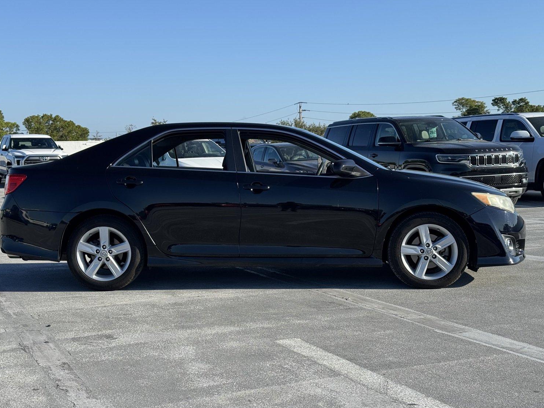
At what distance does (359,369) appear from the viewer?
14.0 ft

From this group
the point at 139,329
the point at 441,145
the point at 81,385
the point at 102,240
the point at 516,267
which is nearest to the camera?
the point at 81,385

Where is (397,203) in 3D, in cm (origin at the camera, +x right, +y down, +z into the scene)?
(122, 0, 657)

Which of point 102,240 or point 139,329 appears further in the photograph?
point 102,240

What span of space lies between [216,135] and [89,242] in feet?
5.36

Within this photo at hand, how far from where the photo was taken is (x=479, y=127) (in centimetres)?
1655

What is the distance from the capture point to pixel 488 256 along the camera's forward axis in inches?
261

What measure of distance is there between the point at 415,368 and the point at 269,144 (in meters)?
4.39

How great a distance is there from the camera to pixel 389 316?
5.58 metres

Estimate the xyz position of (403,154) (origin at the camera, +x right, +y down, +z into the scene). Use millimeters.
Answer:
(2656, -992, 13697)

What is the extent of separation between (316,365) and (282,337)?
2.18 feet

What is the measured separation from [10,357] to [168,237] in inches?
90.5

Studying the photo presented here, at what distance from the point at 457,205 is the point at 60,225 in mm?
3865

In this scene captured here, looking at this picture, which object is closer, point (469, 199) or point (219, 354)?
point (219, 354)

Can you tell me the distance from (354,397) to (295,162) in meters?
3.82

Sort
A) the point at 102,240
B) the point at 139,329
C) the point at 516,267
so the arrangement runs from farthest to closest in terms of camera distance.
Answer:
the point at 516,267, the point at 102,240, the point at 139,329

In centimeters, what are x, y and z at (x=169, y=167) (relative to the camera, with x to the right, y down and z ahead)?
(-102, -36, 670)

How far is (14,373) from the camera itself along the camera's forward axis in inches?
165

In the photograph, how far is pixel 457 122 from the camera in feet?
48.8

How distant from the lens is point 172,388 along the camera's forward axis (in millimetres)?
3942

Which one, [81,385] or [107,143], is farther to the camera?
[107,143]

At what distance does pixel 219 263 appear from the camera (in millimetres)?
6581

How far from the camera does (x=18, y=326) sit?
5.32 metres
